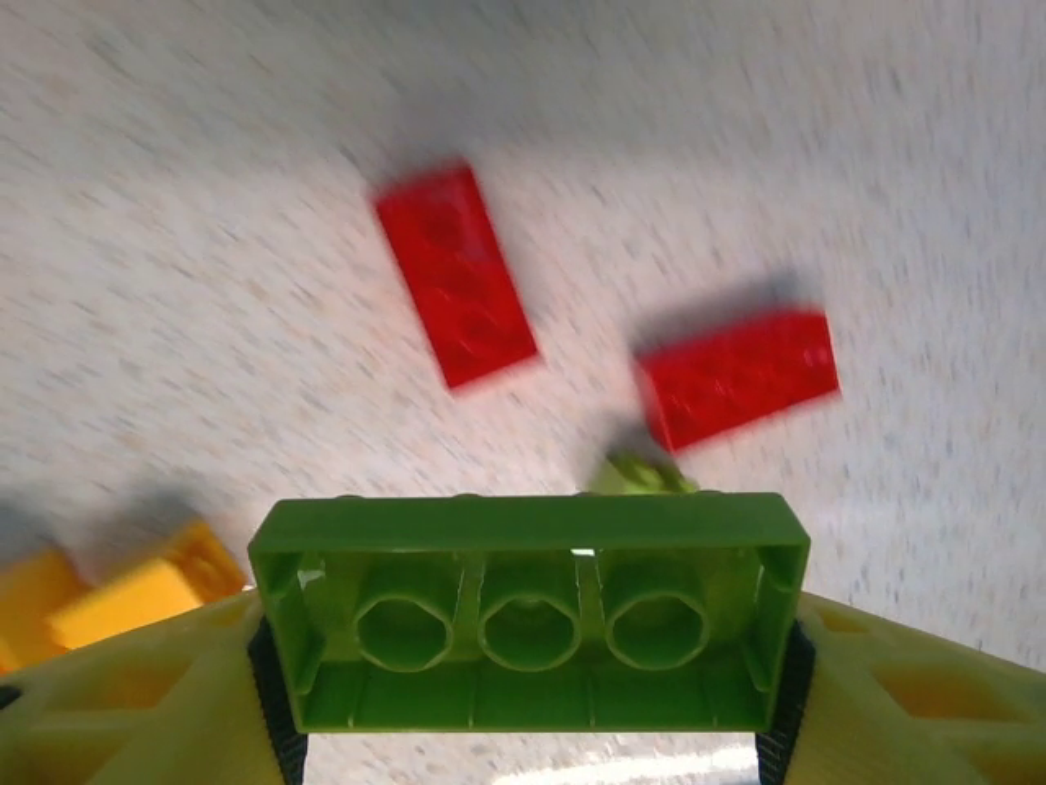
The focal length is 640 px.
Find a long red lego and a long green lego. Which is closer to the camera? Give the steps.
Long red lego: at (433, 219), depth ≈ 18.5 cm
Long green lego: at (463, 612), depth ≈ 8.2 cm
Compare the depths: 8.2 < 18.5
Closer: long green lego
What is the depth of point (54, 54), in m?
0.179
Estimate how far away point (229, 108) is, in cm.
18.9
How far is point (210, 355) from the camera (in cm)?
20.4
